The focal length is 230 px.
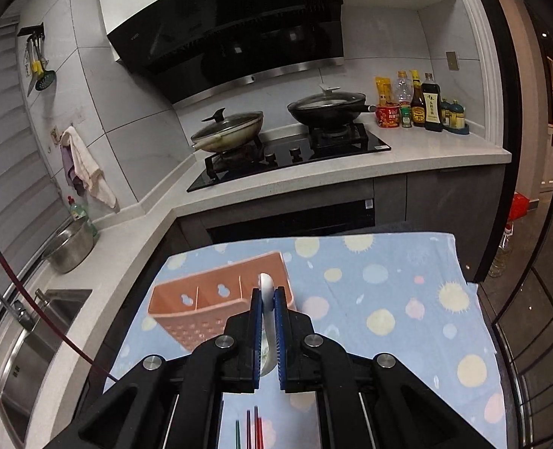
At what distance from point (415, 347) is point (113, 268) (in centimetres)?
72.4

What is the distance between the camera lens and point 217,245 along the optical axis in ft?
1.811

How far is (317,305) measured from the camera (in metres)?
0.376

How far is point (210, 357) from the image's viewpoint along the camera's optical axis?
6.1cm

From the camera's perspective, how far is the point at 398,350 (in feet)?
0.872

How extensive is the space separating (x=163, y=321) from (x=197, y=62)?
1062mm

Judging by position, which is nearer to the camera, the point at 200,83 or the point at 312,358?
the point at 312,358

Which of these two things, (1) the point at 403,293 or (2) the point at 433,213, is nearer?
(1) the point at 403,293

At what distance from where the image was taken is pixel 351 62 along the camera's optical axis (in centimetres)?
92.4

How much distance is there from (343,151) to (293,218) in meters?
0.297

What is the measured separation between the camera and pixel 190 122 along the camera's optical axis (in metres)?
1.154

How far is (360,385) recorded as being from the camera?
0.056 m

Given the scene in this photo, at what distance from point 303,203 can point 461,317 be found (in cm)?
56.3

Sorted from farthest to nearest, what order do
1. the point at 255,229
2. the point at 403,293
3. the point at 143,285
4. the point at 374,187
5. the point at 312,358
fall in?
the point at 255,229 > the point at 374,187 > the point at 143,285 > the point at 403,293 > the point at 312,358

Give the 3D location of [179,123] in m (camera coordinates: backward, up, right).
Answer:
(-1.133, 0.569, -0.534)

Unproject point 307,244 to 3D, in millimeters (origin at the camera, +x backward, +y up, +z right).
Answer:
(-493, -41, 66)

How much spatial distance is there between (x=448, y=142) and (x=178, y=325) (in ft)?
3.322

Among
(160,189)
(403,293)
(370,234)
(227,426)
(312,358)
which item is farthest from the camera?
(160,189)

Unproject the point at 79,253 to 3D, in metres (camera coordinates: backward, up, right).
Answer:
(-0.634, -0.096, -0.730)

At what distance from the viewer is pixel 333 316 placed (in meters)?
0.350

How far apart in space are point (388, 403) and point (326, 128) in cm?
94.6

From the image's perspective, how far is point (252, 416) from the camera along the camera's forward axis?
23.7 centimetres
